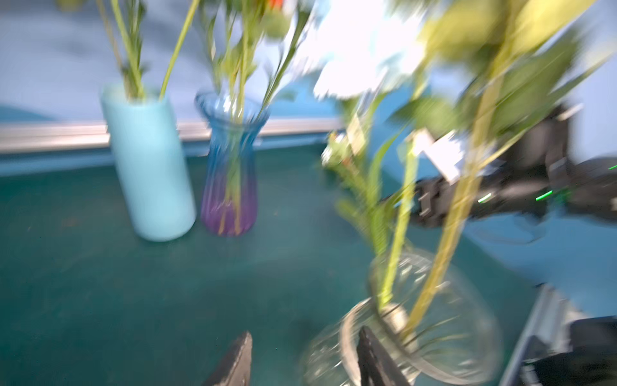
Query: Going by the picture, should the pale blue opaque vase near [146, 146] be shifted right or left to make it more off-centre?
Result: Left
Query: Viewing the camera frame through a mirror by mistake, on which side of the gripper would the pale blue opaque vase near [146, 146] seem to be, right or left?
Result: Right
